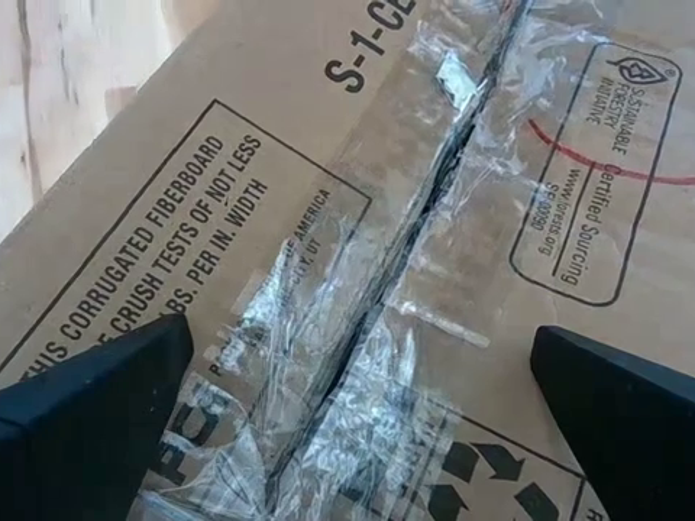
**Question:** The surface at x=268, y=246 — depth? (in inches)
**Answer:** About 4.5 in.

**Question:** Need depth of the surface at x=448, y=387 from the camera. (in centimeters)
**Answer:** Roughly 10.6 cm.

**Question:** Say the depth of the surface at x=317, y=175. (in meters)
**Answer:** Somewhere near 0.123 m.

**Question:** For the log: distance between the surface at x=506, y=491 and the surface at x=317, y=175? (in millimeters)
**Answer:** The distance is about 85 mm.

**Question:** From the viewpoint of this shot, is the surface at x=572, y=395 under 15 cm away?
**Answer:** yep

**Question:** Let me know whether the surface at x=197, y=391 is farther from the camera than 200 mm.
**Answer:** nope

